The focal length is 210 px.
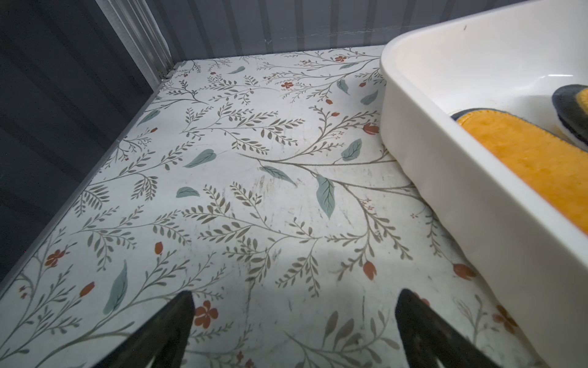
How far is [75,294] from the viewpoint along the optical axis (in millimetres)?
145

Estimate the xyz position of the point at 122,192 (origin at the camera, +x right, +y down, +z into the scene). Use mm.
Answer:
(-162, 8, 194)

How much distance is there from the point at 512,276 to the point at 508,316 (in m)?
0.04

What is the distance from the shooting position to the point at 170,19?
0.35 metres

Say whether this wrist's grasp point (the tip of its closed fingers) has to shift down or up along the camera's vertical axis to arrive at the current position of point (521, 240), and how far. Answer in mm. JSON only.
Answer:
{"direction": "up", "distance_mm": 28}

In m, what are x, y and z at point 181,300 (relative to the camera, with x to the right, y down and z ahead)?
(-0.046, 0.045, 0.086)

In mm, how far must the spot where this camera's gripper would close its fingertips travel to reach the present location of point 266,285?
46

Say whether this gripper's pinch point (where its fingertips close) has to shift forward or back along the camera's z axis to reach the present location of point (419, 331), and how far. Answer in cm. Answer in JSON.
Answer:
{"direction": "back", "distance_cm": 1.7}

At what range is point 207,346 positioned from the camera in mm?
120

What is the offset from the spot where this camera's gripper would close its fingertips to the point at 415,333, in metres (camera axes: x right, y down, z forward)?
(0.048, 0.005, -0.014)

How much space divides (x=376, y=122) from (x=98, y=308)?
0.27 metres

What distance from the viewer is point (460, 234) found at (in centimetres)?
12.1

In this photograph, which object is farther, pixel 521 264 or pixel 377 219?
pixel 377 219

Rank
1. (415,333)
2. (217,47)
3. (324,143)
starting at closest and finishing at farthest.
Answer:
(415,333) → (324,143) → (217,47)

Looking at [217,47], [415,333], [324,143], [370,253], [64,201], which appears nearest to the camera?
[415,333]

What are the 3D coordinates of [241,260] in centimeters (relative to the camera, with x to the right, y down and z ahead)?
(-3.7, 5.1, 14.6)

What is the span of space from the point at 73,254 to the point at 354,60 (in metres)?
0.36

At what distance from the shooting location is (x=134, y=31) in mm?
340

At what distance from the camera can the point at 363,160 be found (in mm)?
184

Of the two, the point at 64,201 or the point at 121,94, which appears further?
the point at 121,94

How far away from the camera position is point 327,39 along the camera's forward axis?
0.35 metres

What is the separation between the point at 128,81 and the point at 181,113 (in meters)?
0.18

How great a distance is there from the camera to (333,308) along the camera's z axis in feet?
0.41

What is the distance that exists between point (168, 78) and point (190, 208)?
24.5 centimetres

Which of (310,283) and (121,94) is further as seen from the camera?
(121,94)

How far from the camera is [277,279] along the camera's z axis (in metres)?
0.14

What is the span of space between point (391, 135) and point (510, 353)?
0.13 meters
